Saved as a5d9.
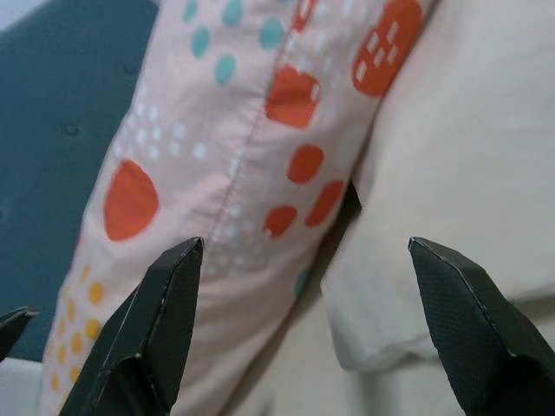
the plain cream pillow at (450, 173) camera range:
14.2 cm
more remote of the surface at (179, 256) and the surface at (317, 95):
the surface at (317, 95)
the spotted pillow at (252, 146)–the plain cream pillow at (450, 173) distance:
9.4 cm
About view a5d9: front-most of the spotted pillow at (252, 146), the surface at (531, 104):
the surface at (531, 104)
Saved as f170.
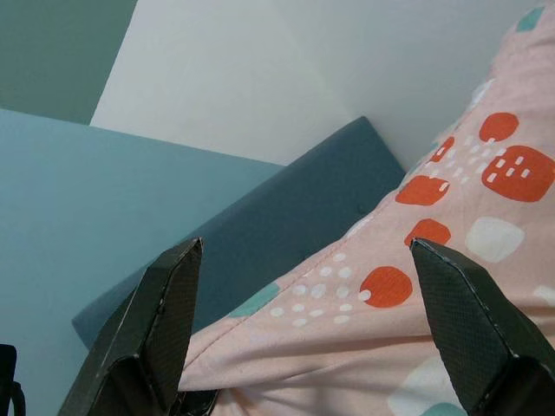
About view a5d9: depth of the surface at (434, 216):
14.2 cm
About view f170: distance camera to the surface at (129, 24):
69.5 cm
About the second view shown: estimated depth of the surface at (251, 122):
87.8 cm
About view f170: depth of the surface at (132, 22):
69.3 cm
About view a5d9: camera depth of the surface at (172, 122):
20.2 cm
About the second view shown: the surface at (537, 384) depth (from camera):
6.8 cm
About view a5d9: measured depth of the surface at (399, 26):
17.1 cm
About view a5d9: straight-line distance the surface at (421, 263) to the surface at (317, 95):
10.3 cm
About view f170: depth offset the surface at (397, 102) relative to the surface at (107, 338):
79.4 cm
